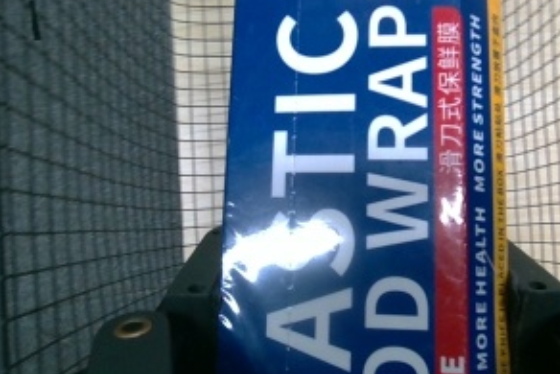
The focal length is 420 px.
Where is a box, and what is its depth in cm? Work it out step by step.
Position in the image: (363, 359)
Endpoints: (225, 224), (503, 224)
Apparent size = 503 − 225 = 278 px
Real size ≈ 4.9 cm
Distance from the camera = focal length × real size / apparent size = 420 × 4.9 / 278 = 7.4 cm
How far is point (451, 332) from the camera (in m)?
0.069
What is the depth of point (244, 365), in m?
0.073
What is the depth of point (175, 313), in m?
0.076
